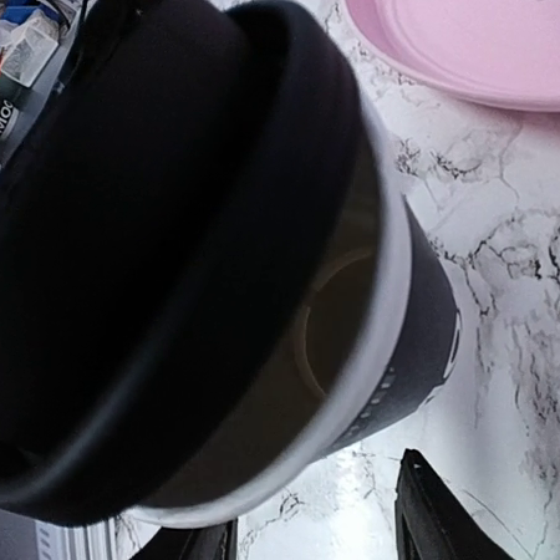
The distance from the fingertips to the pink plate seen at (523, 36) is 7.3 inches.
